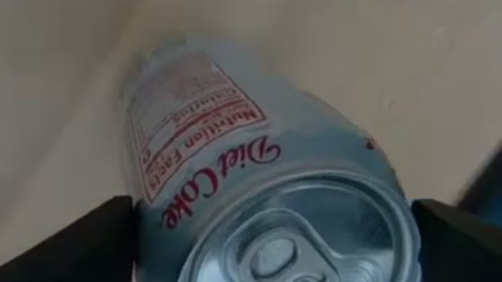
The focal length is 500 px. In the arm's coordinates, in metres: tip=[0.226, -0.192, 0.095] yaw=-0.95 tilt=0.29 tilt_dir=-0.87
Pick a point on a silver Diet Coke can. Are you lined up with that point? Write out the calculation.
Silver Diet Coke can: at (251, 224)
Going straight down, the gripper lands at: (284, 222)
Offset right in the picture ≈ -0.010 m
Offset up in the picture ≈ 0.006 m
Picture right, in the arm's axes = (cos(yaw), sin(yaw)) = (cos(-0.95), sin(-0.95)) = (0.582, -0.813)
Picture up, in the arm's axes = (-sin(yaw), cos(yaw)) = (0.813, 0.582)
Move = offset right · picture right + offset up · picture up = -0.010 · (0.582, -0.813) + 0.006 · (0.813, 0.582) = (-0.001, 0.012) m
Target = tip + move = (0.226, -0.192) + (-0.001, 0.012) = (0.225, -0.180) m
Distance to move = √((-0.001)² + 0.012²) = 0.012 m
Lined up (within 0.02 m)? 0.012 < 0.02, so yes
